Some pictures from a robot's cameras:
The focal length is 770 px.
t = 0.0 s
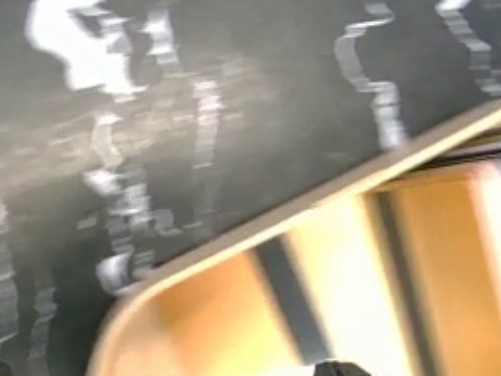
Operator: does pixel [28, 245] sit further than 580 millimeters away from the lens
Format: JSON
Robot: {"value": false}
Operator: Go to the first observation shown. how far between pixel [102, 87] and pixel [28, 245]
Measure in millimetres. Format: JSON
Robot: {"value_mm": 55}
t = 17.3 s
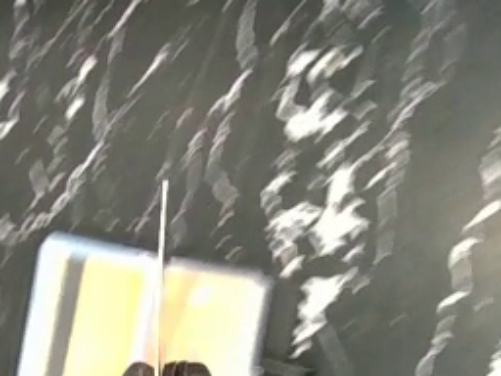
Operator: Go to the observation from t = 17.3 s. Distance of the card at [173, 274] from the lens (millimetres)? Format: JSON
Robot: {"value_mm": 383}
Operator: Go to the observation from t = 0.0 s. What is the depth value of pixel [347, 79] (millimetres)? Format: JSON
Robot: {"value_mm": 259}
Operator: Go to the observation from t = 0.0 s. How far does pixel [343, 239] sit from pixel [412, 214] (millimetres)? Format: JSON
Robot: {"value_mm": 27}
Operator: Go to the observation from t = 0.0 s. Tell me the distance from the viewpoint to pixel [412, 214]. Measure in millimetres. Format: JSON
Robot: {"value_mm": 234}
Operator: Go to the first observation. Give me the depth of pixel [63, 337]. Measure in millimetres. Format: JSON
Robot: {"value_mm": 242}
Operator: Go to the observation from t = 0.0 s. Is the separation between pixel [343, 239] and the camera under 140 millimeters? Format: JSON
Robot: {"value": false}
